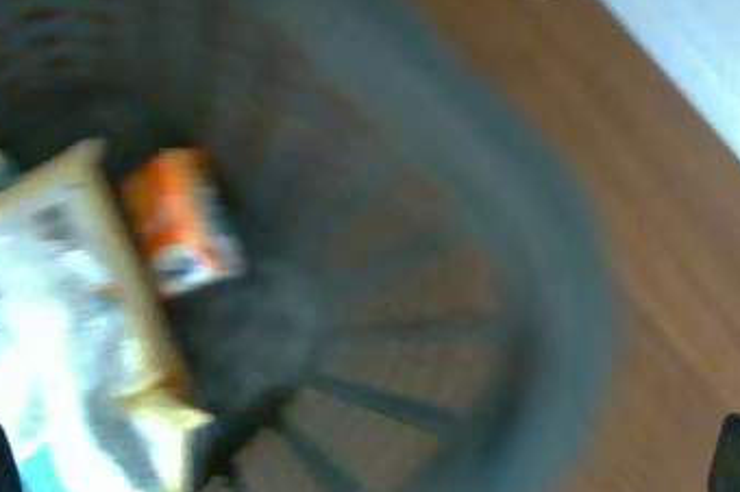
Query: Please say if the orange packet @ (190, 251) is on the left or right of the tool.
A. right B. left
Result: B. left
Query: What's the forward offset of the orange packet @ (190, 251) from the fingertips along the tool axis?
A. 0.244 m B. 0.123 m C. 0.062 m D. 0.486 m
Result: A. 0.244 m
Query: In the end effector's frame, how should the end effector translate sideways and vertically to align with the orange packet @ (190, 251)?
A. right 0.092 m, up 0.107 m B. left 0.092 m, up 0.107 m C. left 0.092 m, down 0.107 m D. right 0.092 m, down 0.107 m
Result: C. left 0.092 m, down 0.107 m
